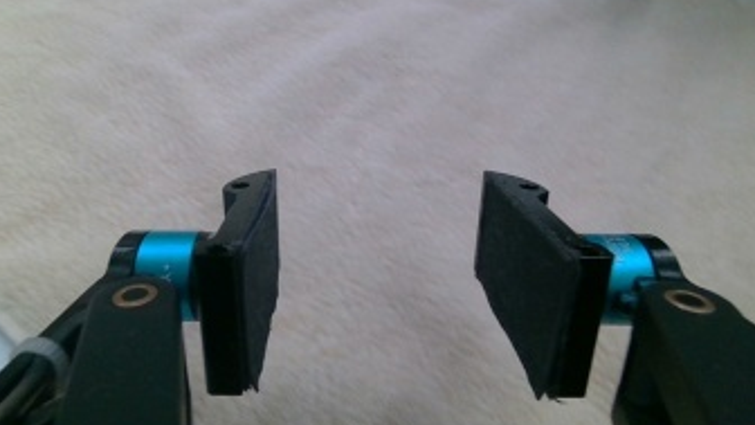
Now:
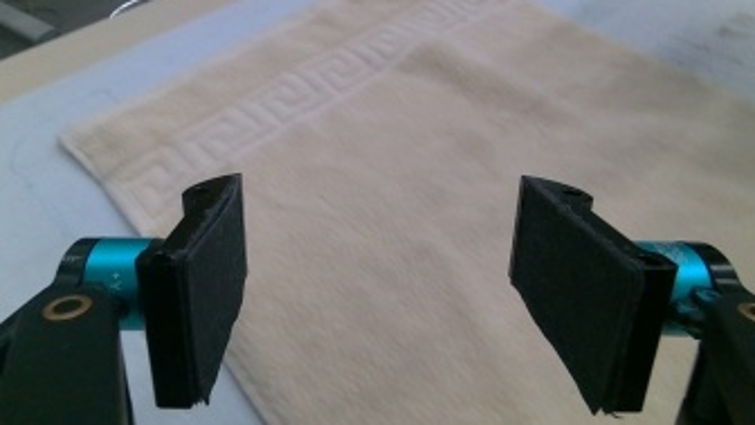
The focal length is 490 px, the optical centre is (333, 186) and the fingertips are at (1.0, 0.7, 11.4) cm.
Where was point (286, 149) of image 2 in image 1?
[3, 3]
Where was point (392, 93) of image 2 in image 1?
out of view
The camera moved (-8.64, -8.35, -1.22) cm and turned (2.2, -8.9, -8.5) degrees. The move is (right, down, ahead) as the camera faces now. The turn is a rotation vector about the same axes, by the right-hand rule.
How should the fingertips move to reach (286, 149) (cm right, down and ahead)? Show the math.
Same point in image 1: (3, 3)
Lens distortion: small
Corrected for the turn = (3, 3) rotated by (-2.2, 8.9, 8.5) degrees = (133, 1)
Shift in x = 133 − 286 = -153 px
Pixels from centre = 133 − 333 = -200 px
Depth = (focal length × move right − pixels from centre × move ahead) ÷ shift = (490 × (-8.64) − (-200) × (-1.22)) ÷ (-153) = (-4233.6 − 244) ÷ (-153) = -4477.6 ÷ (-153) = 29.3 cm
Right of the camera = (x − centre x) × depth ÷ focal length = (286 − 333) × 29.3 ÷ 490 = -2.8 cm
Down from the camera = (y − centre y) × depth ÷ focal length = (149 − 186) × 29.3 ÷ 490 = -2.2 cm
From the fingertips = (right, down, depth) − fingertips = (-2.8, -2.2, 29.3) − (1.0, 0.7, 11.4) = (-3.8, -2.9, 17.9) cm
Is that point where the fingertips would close? no
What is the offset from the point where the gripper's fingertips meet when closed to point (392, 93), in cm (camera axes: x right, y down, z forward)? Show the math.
Same point in image 1: out of view, so can't triangulate
Depth ≈ 32.1 cm
Right of the camera = (x − centre x) × depth ÷ focal length = (392 − 333) × 32.1 ÷ 490 = 3.9 cm
Down from the camera = (y − centre y) × depth ÷ focal length = (93 − 186) × 32.1 ÷ 490 = -6.1 cm
From the fingertips = (right, down, depth) − fingertips = (3.9, -6.1, 32.1) − (1.0, 0.7, 11.4) = (2.9, -6.8, 20.7) cm
Is that point where the fingertips would close? no
